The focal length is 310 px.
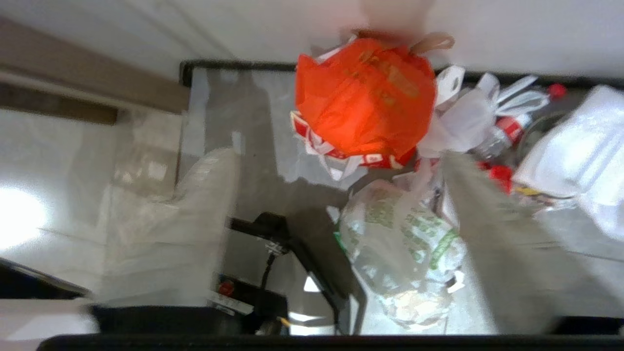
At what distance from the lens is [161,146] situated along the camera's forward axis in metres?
0.982

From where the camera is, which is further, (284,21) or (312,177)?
(312,177)

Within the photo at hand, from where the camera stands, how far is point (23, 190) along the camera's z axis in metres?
1.136

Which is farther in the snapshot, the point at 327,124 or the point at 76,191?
the point at 76,191

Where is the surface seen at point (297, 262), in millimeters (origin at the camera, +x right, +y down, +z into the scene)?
(-29, 160, 599)

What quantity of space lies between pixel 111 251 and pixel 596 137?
1.314 meters

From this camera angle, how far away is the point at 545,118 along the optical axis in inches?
25.10

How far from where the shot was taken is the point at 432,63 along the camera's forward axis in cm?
68.4

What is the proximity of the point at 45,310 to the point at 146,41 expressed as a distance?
0.672 metres

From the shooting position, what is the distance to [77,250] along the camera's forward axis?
1074mm

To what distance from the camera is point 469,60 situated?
641 mm

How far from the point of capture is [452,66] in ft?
2.212

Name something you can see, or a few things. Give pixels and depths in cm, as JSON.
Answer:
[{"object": "trash bag", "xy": [404, 238], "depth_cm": 63.6}]

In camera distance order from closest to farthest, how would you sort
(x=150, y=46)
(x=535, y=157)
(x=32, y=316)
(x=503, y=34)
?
(x=32, y=316) → (x=503, y=34) → (x=535, y=157) → (x=150, y=46)

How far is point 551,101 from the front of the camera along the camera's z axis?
65.8cm

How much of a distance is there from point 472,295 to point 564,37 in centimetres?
57.4

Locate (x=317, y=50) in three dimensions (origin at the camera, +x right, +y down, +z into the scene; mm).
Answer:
(11, -284, 705)

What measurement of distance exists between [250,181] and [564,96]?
772 millimetres
